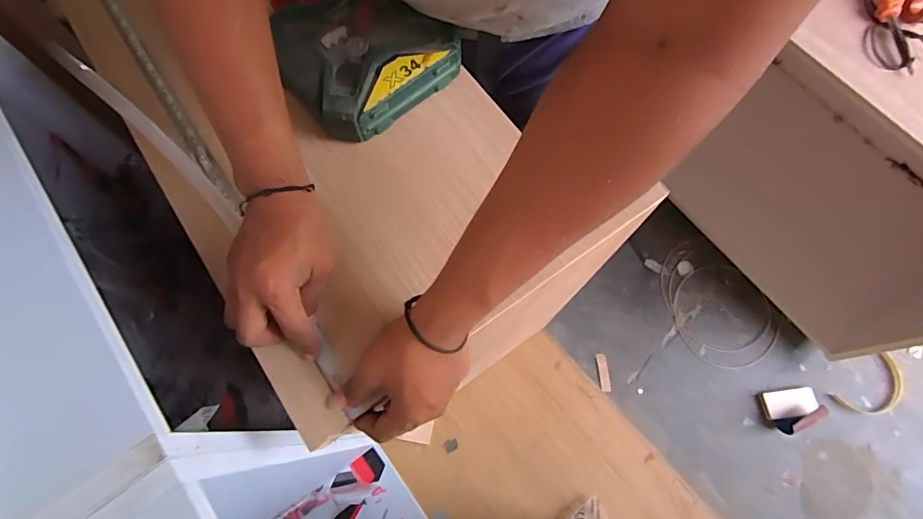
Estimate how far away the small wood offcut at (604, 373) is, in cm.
115.5
